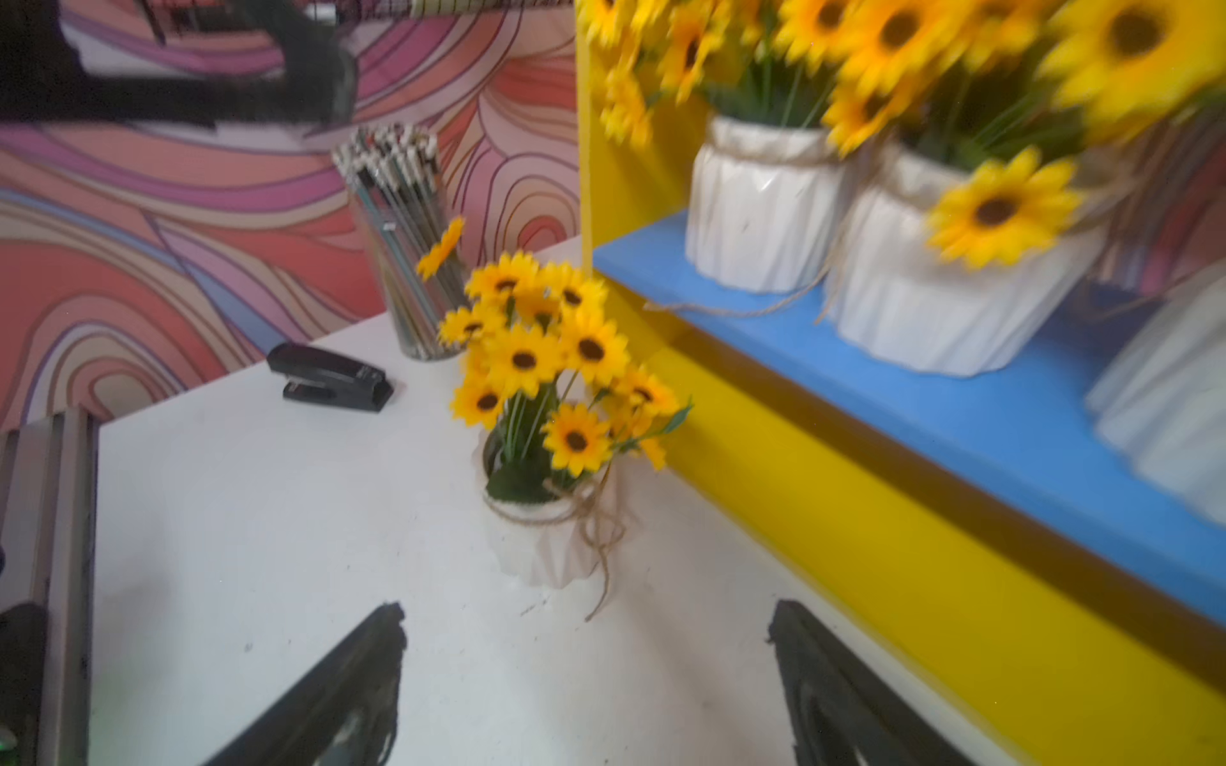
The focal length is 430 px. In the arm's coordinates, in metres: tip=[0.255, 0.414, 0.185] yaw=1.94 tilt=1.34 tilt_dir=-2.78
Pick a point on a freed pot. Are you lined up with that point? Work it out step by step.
Freed pot: pixel (550, 537)
Where the gripper would land, going straight down: below the image
Gap right in the image ≈ -0.026 m
Gap up in the image ≈ 0.099 m
Image right, in the arm's axes = (cos(yaw), sin(yaw)) = (cos(1.94), sin(1.94)) = (-0.361, 0.933)
Image up, in the arm's axes = (-sin(yaw), cos(yaw)) = (-0.933, -0.361)
Move = gap right · image right + gap up · image up = -0.026 · (-0.361, 0.933) + 0.099 · (-0.933, -0.361) = (-0.083, -0.060) m
New position = tip + move = (0.255, 0.414) + (-0.083, -0.060) = (0.172, 0.354) m
Length of the move = √((-0.083)² + (-0.060)²) = 0.102 m
Lined up (within 0.02 m)? 0.102 ≥ 0.02, so no
